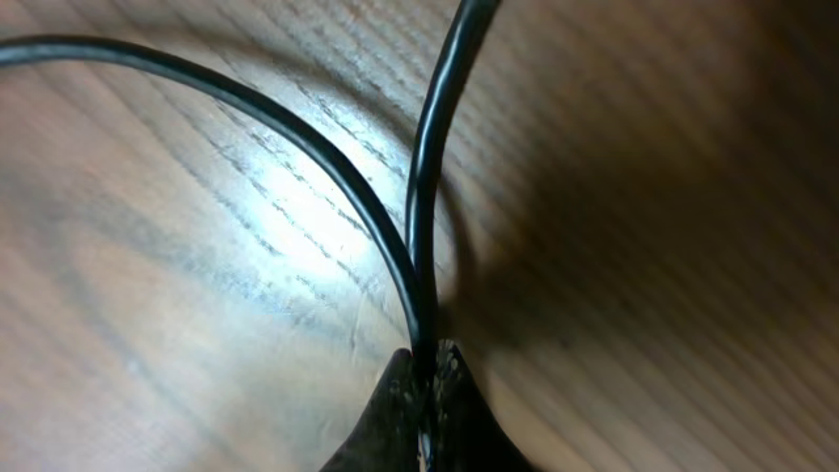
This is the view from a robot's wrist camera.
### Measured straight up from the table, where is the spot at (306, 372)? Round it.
0 cm

